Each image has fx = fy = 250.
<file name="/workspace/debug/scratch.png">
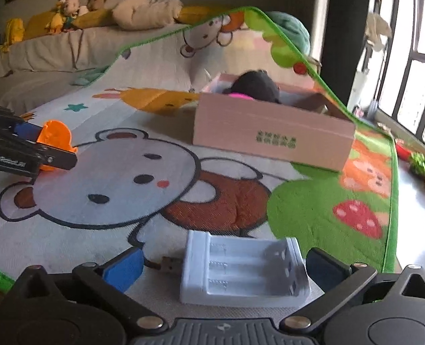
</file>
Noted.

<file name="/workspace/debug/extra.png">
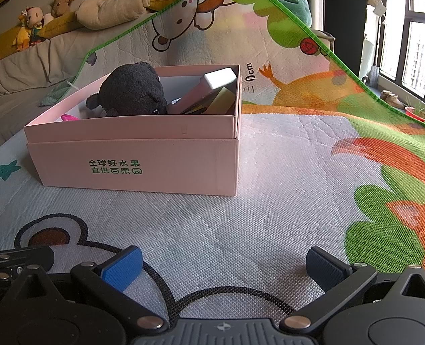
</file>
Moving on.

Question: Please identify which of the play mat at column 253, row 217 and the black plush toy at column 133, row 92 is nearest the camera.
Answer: play mat

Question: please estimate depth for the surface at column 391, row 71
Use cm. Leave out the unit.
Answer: 253.2

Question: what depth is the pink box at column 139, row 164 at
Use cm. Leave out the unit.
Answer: 19.2

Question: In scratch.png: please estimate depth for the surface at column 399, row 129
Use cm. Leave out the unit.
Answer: 239.2

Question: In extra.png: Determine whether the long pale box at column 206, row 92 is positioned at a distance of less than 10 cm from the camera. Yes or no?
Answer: No

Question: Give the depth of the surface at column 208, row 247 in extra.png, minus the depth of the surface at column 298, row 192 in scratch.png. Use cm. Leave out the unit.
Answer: -8.9

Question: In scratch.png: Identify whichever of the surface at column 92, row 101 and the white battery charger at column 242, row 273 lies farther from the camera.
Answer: surface at column 92, row 101

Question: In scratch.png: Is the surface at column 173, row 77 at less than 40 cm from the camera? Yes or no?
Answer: No

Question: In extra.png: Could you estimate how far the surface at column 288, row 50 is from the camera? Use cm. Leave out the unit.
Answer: 50.5

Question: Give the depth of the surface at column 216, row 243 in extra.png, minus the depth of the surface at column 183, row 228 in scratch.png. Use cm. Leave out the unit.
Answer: -2.6

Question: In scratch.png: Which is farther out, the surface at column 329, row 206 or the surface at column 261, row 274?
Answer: surface at column 329, row 206

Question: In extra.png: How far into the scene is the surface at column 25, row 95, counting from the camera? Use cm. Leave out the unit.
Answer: 104.1

